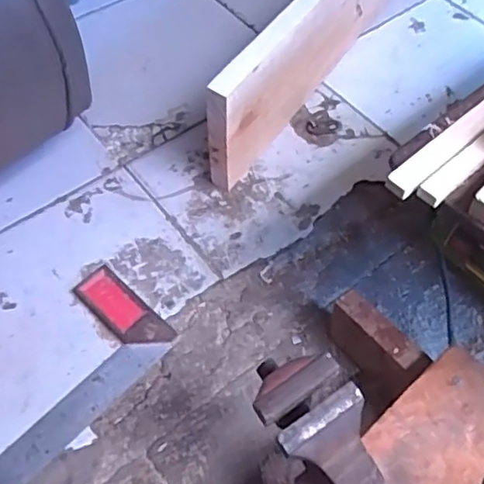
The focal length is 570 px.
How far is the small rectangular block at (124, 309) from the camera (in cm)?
58.9
